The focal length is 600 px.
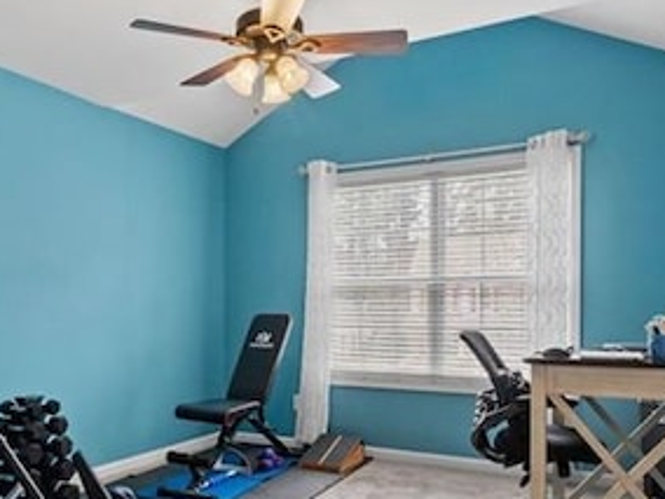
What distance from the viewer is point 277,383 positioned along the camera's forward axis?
4915 mm

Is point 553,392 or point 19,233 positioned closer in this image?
point 553,392

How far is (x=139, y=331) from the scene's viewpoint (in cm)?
432

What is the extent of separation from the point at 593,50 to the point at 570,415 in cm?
274

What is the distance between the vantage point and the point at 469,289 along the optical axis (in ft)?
14.6

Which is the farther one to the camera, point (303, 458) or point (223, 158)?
point (223, 158)

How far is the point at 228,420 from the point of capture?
12.3ft

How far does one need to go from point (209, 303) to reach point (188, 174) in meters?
1.08

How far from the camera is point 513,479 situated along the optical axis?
3.95 meters

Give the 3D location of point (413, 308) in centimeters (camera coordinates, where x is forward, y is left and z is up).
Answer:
(461, -59, -47)

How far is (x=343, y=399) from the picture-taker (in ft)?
15.4

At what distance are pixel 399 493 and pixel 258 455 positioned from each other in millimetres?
1102

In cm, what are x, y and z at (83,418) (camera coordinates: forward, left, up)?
(375, 166, -112)

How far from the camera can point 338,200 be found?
4907mm

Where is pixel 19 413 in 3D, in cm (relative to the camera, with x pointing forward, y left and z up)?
(272, 152, -80)

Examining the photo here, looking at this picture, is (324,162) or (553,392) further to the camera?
(324,162)

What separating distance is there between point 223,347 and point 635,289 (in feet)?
10.4

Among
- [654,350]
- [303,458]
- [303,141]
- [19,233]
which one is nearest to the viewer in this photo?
[654,350]

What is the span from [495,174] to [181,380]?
2841mm

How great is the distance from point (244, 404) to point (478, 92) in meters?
2.75

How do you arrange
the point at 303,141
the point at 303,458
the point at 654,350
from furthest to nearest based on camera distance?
the point at 303,141 → the point at 303,458 → the point at 654,350

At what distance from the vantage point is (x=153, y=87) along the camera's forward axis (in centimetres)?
393

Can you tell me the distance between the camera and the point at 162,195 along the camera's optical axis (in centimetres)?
465
